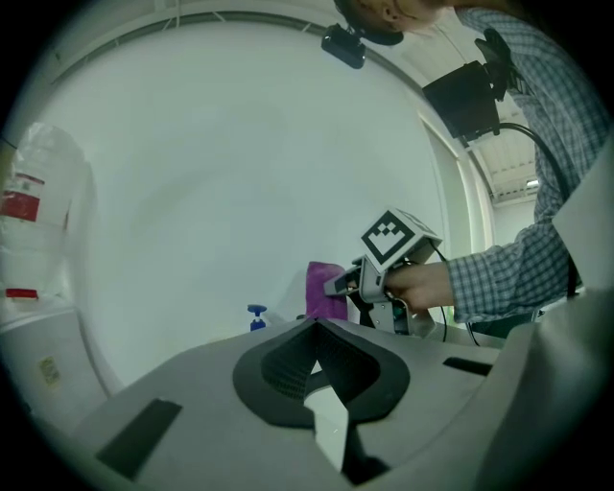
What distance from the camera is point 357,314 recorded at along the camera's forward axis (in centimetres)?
38.1

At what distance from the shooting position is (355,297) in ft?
0.68

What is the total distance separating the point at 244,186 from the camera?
1.044 feet

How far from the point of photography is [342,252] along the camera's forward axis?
388mm

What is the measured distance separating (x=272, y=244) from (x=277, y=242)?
0.48 inches

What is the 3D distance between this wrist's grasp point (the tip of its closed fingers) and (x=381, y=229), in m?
0.12

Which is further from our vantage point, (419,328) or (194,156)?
(194,156)

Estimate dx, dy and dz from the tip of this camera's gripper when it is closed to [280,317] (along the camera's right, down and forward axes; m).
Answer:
(-0.077, 0.121, 0.207)

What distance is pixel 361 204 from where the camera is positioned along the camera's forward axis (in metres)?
0.43

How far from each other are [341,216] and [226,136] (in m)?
0.39

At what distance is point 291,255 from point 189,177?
0.32m

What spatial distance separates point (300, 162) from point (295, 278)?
1.029ft

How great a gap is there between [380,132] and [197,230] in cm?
78.0

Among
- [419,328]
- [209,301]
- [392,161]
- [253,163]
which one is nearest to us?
[419,328]

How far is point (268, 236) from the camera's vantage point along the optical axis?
0.33 m

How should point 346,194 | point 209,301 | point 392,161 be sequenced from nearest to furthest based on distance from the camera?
point 209,301, point 346,194, point 392,161

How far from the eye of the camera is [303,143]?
1.258 ft

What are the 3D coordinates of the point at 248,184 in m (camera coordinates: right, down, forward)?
(-0.148, -0.145, 0.322)

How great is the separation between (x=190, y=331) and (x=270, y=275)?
23.2 centimetres

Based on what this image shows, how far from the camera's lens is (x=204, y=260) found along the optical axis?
0.28 meters

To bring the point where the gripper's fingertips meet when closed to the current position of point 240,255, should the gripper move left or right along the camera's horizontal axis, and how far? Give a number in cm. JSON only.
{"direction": "left", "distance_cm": 16.2}

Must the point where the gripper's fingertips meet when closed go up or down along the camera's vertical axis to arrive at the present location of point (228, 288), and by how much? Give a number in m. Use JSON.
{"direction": "down", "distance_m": 0.044}

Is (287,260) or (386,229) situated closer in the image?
(386,229)

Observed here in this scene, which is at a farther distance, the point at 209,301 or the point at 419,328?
the point at 209,301

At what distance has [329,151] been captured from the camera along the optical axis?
1.348ft

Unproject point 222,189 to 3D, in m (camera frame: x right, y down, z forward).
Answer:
(-0.207, -0.129, 0.300)

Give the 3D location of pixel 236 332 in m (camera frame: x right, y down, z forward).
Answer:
(-0.166, 0.200, 0.278)
